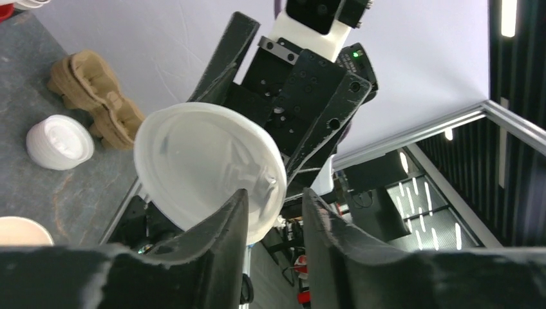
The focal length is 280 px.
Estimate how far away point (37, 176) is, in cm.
46.6
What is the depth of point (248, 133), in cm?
13.4
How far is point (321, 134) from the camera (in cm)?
19.5
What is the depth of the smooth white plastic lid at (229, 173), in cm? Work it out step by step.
True size ≈ 8.6 cm
Edges: (134, 152), (285, 186)
Size in the image = √((285 - 134)² + (186 - 152)²) = 155 px
Distance from the camera = focal length × true size / size in the image = 280 × 8.6 / 155 = 15.5 cm
